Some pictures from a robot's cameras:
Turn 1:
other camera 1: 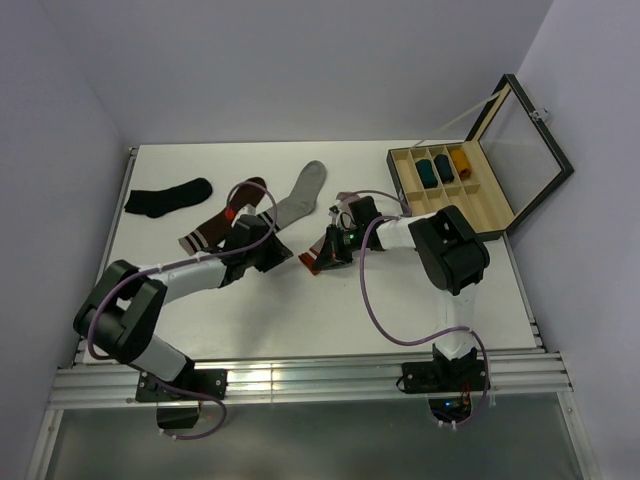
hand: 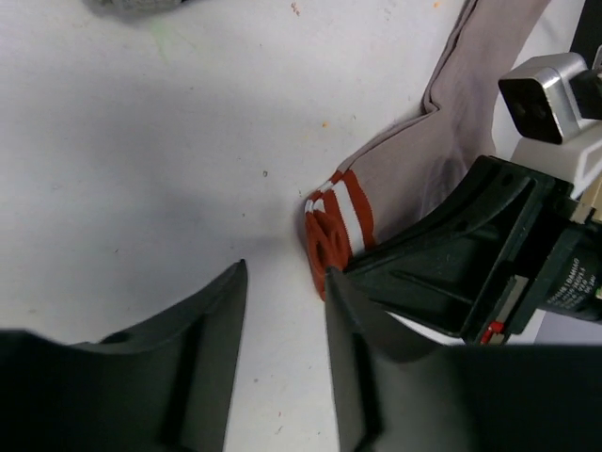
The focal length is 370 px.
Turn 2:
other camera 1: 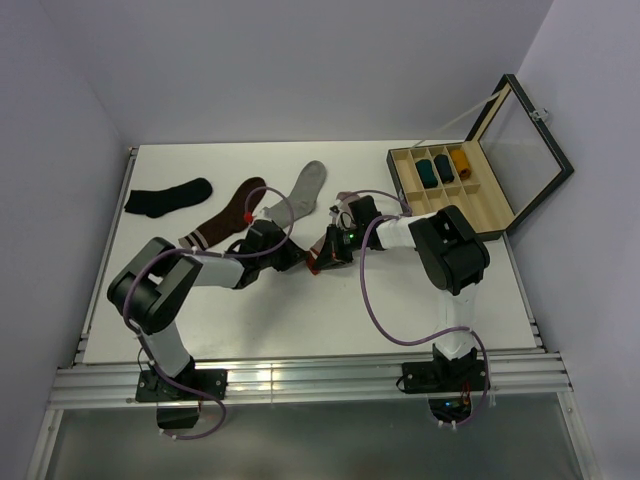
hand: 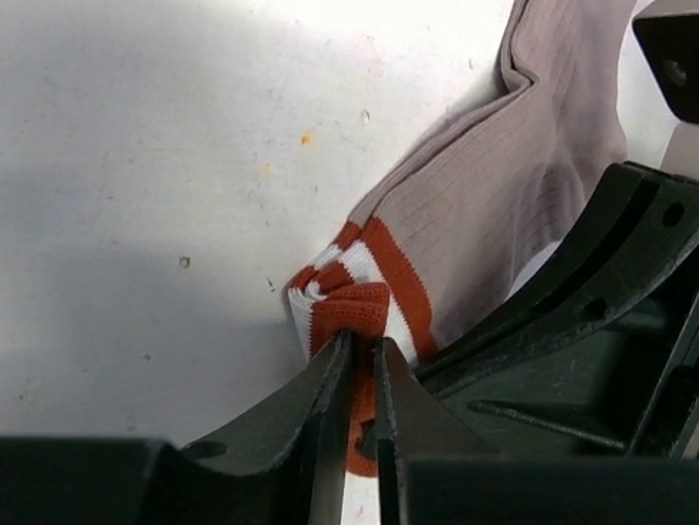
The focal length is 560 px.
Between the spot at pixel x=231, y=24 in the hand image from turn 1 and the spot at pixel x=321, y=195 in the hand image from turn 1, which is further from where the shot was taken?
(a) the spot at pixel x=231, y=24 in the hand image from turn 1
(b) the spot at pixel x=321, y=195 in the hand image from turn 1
(b) the spot at pixel x=321, y=195 in the hand image from turn 1

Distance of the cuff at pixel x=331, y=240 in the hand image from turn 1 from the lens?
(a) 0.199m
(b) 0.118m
(a) 0.199m

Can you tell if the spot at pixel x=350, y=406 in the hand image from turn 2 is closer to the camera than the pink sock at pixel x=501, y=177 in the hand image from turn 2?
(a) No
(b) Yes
(b) Yes

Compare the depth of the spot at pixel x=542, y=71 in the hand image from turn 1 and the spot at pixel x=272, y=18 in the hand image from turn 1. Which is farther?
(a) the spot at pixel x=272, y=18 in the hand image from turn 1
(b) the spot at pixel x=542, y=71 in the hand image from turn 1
(b) the spot at pixel x=542, y=71 in the hand image from turn 1

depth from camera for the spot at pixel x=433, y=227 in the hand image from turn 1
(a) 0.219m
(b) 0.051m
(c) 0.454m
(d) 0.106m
(a) 0.219m

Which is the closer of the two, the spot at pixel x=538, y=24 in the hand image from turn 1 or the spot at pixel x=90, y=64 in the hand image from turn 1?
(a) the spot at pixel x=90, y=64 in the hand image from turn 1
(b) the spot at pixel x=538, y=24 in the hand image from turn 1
(a) the spot at pixel x=90, y=64 in the hand image from turn 1

